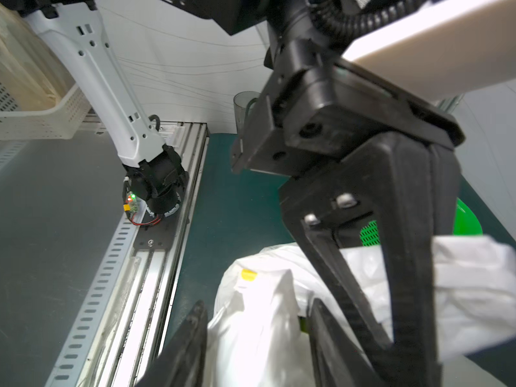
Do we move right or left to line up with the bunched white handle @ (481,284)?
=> right
